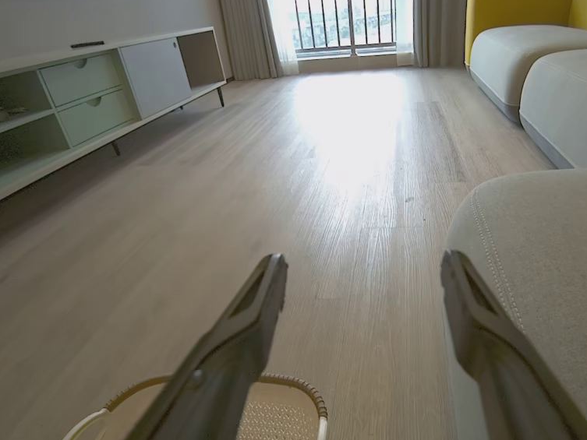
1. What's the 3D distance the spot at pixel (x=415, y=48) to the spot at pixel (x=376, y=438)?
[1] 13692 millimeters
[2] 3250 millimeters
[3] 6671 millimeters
2
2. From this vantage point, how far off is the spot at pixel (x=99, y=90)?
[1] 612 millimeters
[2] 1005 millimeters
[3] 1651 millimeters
3
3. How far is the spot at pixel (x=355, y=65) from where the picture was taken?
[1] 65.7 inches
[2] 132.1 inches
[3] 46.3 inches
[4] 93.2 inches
2
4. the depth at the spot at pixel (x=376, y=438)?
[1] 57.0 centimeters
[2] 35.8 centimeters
1
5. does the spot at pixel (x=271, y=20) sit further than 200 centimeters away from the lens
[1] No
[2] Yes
2
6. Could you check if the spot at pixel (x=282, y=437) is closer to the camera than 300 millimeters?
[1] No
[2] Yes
1
